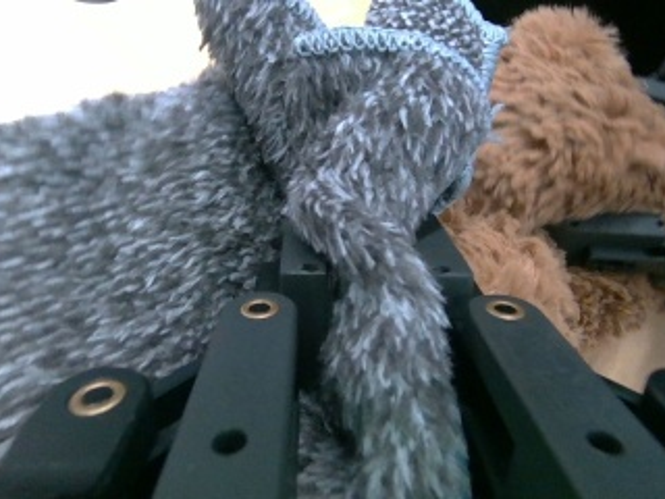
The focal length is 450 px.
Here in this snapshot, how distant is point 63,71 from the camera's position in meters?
0.279

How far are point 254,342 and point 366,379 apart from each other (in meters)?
0.018

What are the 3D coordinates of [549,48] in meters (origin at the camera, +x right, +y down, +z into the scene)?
(0.079, -0.073, 0.165)

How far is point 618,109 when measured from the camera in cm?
15.8

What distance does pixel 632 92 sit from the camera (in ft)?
0.530

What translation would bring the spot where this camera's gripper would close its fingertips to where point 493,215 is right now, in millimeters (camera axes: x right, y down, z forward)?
(45, -18, 38)

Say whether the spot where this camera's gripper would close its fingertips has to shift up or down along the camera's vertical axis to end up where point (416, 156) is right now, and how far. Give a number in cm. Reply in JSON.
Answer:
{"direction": "up", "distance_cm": 2.5}

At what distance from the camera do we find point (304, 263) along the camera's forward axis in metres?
0.083

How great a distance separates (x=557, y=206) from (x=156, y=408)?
143 mm

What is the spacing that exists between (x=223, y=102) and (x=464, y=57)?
2.70 inches

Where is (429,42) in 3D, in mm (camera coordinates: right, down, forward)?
(21, -44, 96)

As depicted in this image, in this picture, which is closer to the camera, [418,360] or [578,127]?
[418,360]

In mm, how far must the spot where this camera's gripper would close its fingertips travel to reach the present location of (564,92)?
102

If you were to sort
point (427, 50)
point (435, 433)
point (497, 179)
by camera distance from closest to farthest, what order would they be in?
point (435, 433), point (427, 50), point (497, 179)

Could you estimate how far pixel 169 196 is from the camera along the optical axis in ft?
0.380

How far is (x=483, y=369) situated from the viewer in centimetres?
6.5

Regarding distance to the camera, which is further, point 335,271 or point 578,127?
point 578,127

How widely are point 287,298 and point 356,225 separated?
0.059 feet

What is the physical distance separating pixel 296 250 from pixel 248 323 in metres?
0.021

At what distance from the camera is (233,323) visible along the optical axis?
0.230ft

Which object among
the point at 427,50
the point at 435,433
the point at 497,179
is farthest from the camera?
the point at 497,179

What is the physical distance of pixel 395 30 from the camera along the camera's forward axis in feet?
0.334

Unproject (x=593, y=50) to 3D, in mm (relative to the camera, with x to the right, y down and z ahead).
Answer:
(96, -73, 166)

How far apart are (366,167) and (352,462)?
5.3 cm

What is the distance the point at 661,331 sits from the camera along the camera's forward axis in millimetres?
247

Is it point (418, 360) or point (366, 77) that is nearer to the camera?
point (418, 360)

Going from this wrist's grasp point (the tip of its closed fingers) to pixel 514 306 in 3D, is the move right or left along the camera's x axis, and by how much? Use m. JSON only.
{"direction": "right", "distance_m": 0.021}
